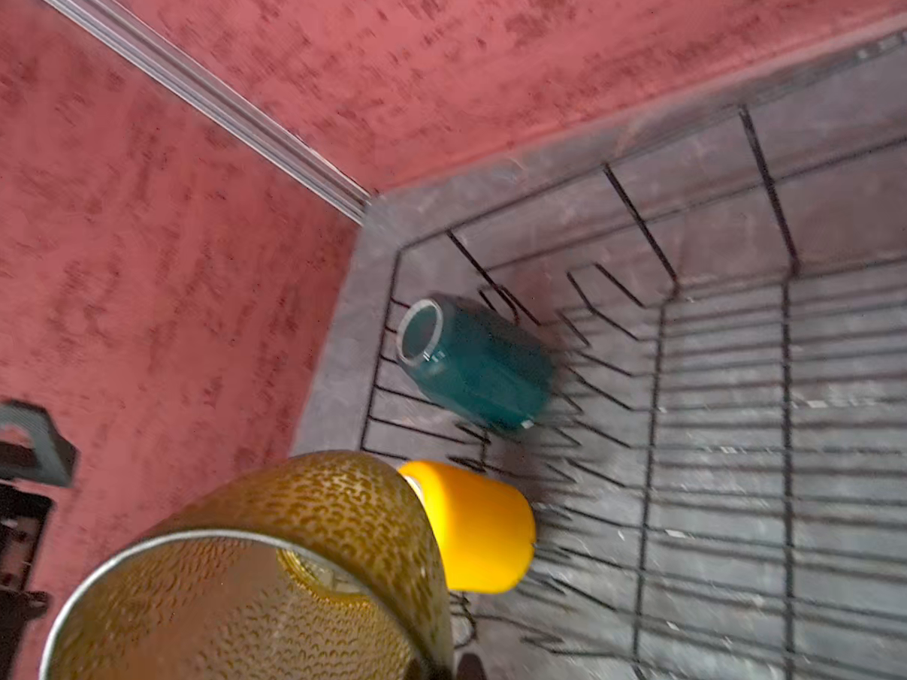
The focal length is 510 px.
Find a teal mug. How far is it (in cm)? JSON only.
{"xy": [481, 367], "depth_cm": 36.3}
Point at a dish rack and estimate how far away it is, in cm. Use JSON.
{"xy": [822, 643], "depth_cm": 27.3}
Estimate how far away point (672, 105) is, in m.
0.439
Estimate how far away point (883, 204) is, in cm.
31.1
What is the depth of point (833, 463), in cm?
29.1
